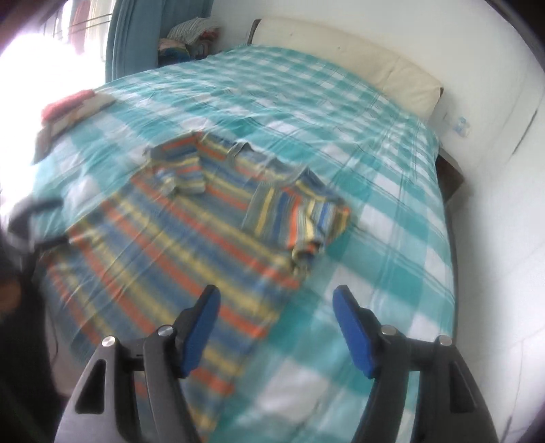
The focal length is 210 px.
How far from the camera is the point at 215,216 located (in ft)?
1.09

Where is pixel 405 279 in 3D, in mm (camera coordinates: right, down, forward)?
(244, 85, 334)

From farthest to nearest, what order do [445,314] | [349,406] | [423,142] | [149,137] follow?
1. [423,142]
2. [149,137]
3. [445,314]
4. [349,406]

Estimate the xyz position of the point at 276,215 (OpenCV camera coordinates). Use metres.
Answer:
(0.002, -0.033, 0.360)

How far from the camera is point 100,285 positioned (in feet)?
0.71

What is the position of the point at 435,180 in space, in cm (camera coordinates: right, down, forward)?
(72.4, -24.3, 72.1)

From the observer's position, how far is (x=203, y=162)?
40.6 centimetres

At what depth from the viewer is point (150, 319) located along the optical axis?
0.711 ft

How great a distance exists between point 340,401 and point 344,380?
0.03 m

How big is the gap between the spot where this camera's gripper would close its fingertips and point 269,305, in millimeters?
144

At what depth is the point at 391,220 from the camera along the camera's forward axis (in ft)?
1.37

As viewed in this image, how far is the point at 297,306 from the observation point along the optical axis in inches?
10.94

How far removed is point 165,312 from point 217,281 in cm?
8.3

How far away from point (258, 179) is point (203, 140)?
0.601 ft

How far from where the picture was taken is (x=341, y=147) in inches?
21.81

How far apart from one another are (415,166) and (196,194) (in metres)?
0.81

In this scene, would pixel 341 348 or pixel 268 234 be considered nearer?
pixel 341 348

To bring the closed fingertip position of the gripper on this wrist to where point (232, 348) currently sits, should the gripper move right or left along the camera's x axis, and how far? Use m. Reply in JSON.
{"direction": "left", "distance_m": 0.052}

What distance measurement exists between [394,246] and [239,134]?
452mm

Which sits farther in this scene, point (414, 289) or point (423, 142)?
point (423, 142)

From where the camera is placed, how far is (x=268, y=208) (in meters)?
0.37

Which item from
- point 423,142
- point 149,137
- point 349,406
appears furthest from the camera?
point 423,142

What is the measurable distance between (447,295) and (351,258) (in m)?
0.26

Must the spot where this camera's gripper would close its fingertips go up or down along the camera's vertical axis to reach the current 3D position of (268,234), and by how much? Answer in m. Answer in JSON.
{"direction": "up", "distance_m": 0.037}

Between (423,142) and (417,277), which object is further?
(423,142)

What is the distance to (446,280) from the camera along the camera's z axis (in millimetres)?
347

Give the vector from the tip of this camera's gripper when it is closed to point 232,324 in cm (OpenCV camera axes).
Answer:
(-5.4, 7.5, 11.1)
